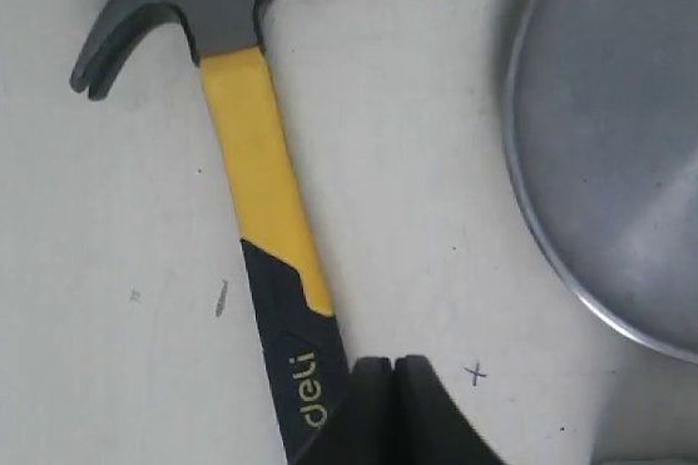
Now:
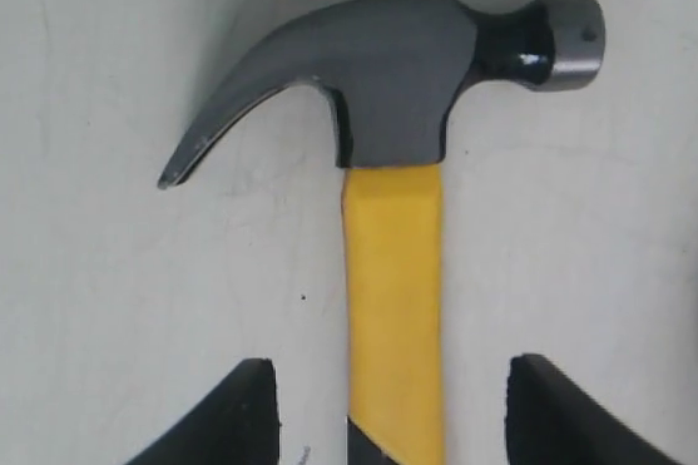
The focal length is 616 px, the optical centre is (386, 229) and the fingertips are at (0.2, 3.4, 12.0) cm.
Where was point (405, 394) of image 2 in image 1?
[272, 208]
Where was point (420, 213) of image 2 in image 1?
[254, 80]
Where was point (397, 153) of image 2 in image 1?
[228, 42]
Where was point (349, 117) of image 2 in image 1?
[188, 23]
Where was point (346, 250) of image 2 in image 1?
[211, 116]
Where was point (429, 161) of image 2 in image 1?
[251, 44]
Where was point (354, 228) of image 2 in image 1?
[211, 98]
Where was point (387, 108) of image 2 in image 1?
[212, 12]
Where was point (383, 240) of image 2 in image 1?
[232, 102]
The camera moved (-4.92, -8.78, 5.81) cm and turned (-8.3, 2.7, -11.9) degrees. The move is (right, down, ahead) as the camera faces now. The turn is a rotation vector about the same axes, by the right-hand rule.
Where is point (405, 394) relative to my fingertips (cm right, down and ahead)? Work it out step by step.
Match in image 1: (272, 208)
Lens distortion: small
Corrected for the turn = (272, 208) rotated by (8.3, -2.7, 11.9) degrees = (256, 91)
Disparity in y = 91 − 394 = -303 px
Pixels from centre = 91 − 229 = -138 px
Depth = (focal length × move down − pixels from centre × move ahead) / disparity = (616 × (-8.78) − (-138) × 5.81) / (-303) = (-5408.48 − (-801.78)) / (-303) = -4606.7 / (-303) = 15.2 cm
Right of the camera = (x − centre x) × depth / focal length = (405 − 386) × 15.2 / 616 = 0.5 cm
Down from the camera = (y − centre y) × depth / focal length = (394 − 229) × 15.2 / 616 = 4.1 cm
From the fingertips = (right, down, depth) − fingertips = (0.5, 4.1, 15.2) − (0.2, 3.4, 12.0) = (0.3, 0.7, 3.2) cm
If I closed now, would that point be between the fingertips? no
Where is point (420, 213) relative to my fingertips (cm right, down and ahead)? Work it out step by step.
Match in image 1: (254, 80)
Lens distortion: small
Corrected for the turn = (254, 80) rotated by (8.3, -2.7, 11.9) degrees = (261, -49)
Disparity in y = -49 − 213 = -262 px
Pixels from centre = -49 − 229 = -278 px
Depth = (focal length × move down − pixels from centre × move ahead) / disparity = (616 × (-8.78) − (-278) × 5.81) / (-262) = (-5408.48 − (-1615.18)) / (-262) = -3793.3 / (-262) = 14.5 cm
Right of the camera = (x − centre x) × depth / focal length = (420 − 386) × 14.5 / 616 = 0.8 cm
Down from the camera = (y − centre y) × depth / focal length = (213 − 229) × 14.5 / 616 = -0.4 cm
From the fingertips = (right, down, depth) − fingertips = (0.8, -0.4, 14.5) − (0.2, 3.4, 12.0) = (0.6, -3.8, 2.5) cm
If I closed now, would that point be between the fingertips? no
